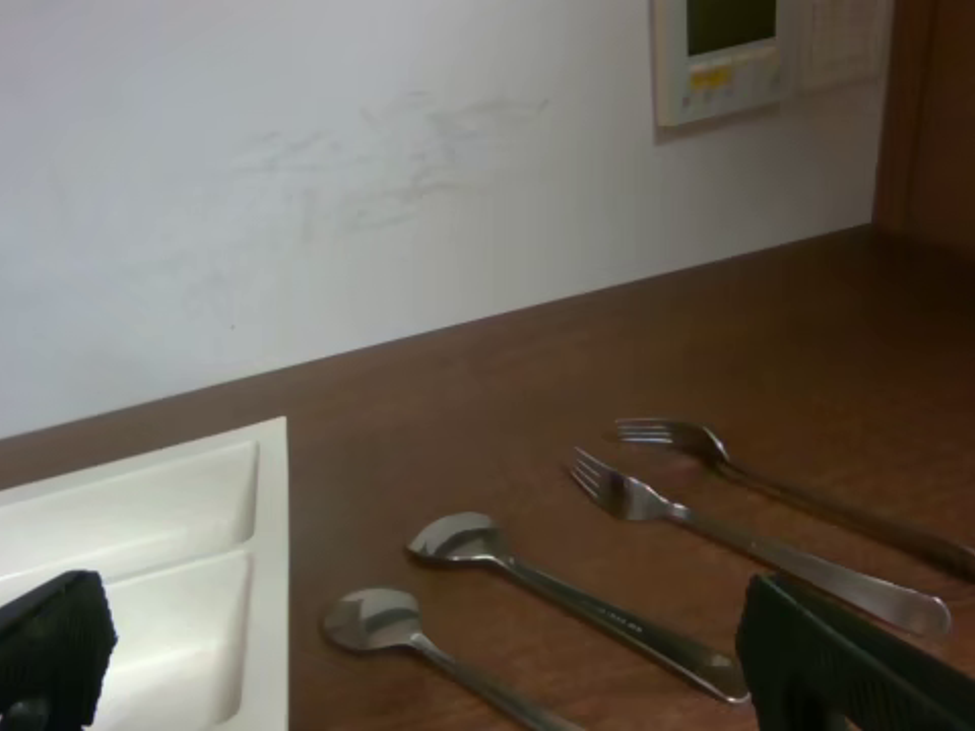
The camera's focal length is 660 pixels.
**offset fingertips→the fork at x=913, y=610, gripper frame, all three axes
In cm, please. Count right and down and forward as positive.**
20.9, 13.8, 13.7

